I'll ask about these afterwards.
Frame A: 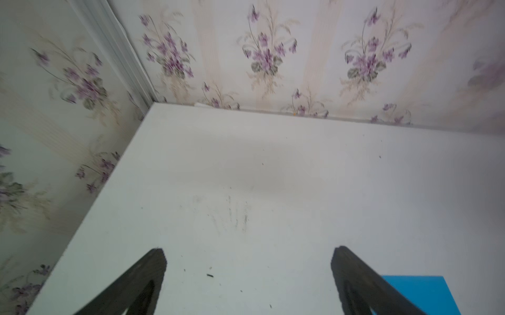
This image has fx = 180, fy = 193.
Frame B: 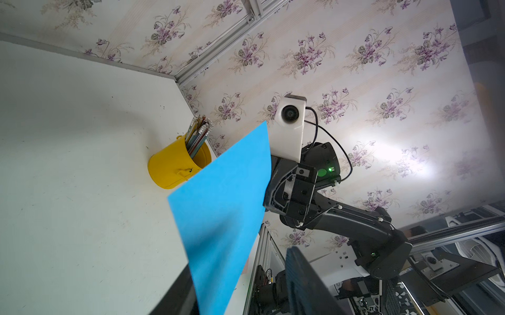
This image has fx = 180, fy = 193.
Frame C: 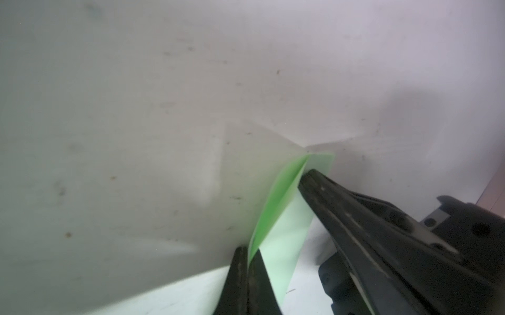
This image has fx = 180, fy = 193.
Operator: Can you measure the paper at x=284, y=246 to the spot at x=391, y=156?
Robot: Approx. 9.0 centimeters.
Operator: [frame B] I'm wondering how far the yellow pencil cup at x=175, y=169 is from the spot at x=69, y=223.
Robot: Approx. 18.0 centimeters.
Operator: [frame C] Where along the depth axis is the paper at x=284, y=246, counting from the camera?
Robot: Approx. 11.0 centimeters.
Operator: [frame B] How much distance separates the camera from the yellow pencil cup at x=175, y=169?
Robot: Approx. 39.3 centimeters.
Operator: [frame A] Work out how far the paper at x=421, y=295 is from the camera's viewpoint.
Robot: Approx. 25.3 centimeters.
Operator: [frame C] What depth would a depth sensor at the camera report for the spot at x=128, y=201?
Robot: Approx. 6.2 centimeters.
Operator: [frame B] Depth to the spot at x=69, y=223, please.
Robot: Approx. 25.4 centimeters.
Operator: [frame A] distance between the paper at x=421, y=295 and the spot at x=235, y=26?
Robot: Approx. 51.1 centimeters.
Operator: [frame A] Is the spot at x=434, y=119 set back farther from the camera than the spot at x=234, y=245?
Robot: Yes.
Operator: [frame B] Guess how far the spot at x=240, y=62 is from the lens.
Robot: Approx. 72.8 centimeters.
